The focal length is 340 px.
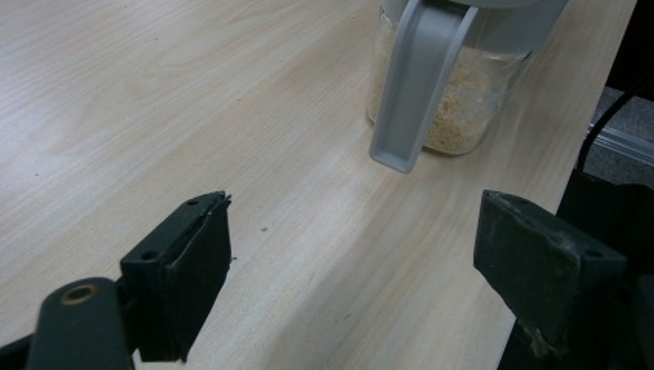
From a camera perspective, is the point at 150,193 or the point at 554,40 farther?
the point at 554,40

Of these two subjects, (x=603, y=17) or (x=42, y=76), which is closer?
(x=42, y=76)

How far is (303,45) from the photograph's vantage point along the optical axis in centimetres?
25.2

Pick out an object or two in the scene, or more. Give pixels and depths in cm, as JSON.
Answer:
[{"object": "jar", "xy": [454, 99], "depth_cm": 15.7}]

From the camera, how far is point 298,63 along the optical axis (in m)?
0.239

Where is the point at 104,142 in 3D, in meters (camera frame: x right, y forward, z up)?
(-0.130, 0.194, 0.025)

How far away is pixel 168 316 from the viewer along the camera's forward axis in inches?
2.49

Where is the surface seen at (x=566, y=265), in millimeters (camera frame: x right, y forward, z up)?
(48, 67, -16)

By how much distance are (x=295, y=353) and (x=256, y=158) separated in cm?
10.4

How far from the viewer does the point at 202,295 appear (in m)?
0.077

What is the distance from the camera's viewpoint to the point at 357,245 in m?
0.162

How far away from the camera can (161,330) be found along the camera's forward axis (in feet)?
0.210

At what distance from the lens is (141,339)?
0.212ft

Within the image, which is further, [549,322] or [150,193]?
[150,193]

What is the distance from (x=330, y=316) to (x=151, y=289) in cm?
9.6

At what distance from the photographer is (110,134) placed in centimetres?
19.7

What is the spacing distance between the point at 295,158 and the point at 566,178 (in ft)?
0.506

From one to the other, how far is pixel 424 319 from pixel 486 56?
11.4cm
